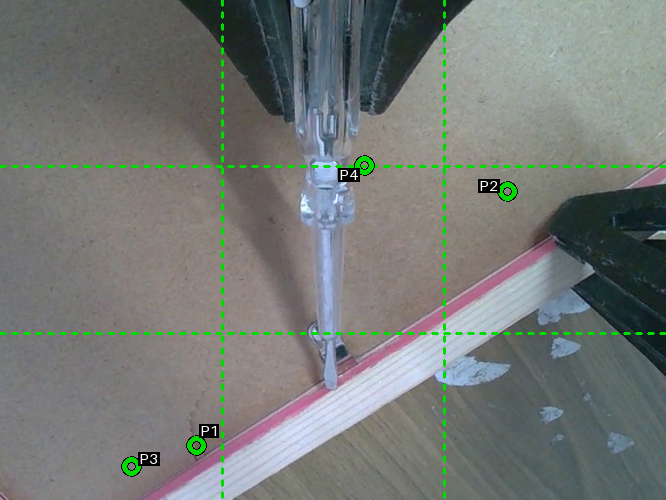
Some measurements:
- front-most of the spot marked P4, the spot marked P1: The spot marked P4.
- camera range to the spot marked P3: 6 inches.
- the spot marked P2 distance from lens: 5 inches.
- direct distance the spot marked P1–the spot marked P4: 4 inches.
